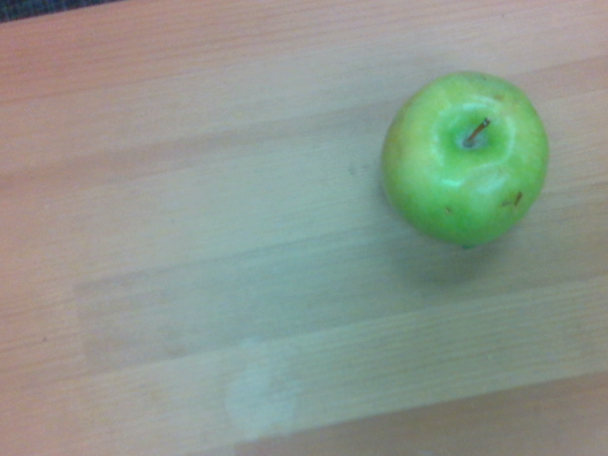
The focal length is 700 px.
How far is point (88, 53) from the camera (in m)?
0.319
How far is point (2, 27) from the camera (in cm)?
31.8
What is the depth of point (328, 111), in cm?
32.0
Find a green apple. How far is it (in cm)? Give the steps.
Pixel: (464, 160)
Endpoints: (405, 218), (526, 97)
Size in the image = √((526 − 405)² + (218 − 97)²) = 171 px
Actual size ≈ 6.6 cm
Distance = focal length × actual size ÷ size in the image = 700 × 6.6 ÷ 171 = 27.0 cm
